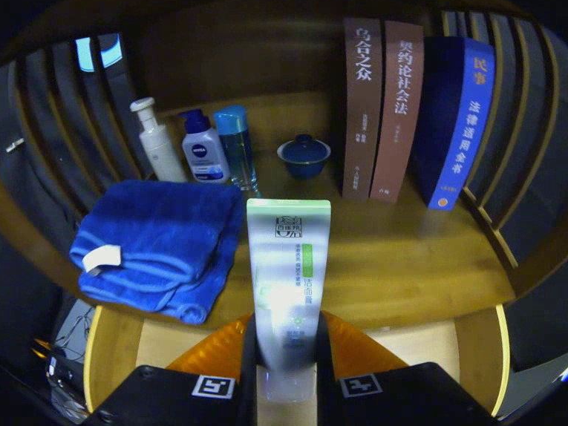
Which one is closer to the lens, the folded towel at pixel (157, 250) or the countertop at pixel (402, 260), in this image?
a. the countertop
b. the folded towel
b
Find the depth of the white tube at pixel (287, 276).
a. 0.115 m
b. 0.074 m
a
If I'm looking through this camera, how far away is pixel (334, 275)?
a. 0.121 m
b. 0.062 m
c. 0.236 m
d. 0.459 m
c
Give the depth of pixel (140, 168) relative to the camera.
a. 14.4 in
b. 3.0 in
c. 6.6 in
a
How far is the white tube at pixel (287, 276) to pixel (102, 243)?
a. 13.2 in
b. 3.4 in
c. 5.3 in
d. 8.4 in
d
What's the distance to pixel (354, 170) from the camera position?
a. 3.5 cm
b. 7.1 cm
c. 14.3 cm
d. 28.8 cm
d
